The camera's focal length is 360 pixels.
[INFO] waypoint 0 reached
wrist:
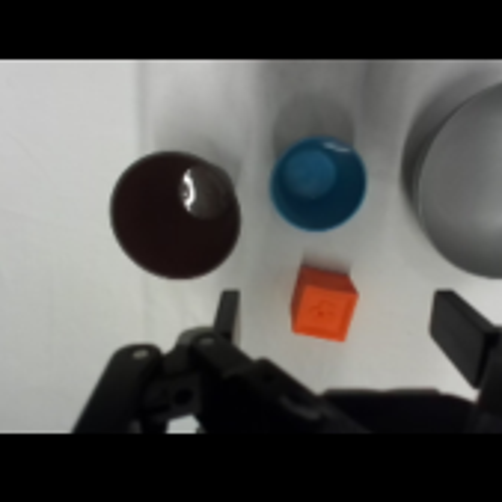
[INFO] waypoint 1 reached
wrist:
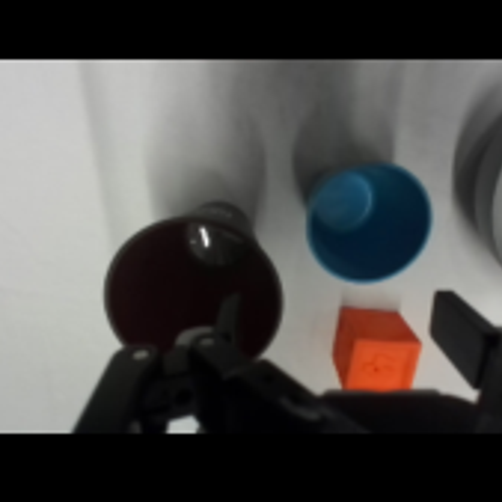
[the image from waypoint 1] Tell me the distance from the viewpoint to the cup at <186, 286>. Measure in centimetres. 27.9 centimetres
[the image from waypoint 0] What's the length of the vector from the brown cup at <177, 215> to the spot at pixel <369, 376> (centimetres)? 29.1 centimetres
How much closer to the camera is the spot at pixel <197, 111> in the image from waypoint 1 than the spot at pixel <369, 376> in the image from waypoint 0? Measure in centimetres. 14.6 centimetres
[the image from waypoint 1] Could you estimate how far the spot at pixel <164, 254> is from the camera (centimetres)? 26.8 centimetres
